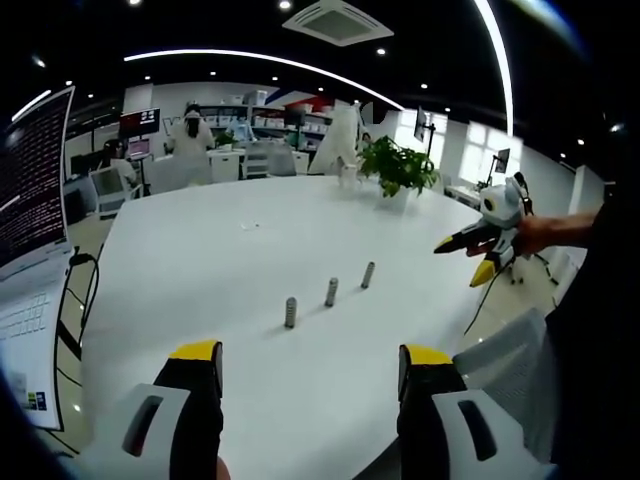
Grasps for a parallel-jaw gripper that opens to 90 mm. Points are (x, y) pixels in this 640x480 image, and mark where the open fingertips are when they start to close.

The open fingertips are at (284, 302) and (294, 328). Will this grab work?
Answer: Yes

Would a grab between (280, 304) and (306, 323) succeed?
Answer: Yes

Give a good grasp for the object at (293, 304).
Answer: [[275, 318], [304, 311]]

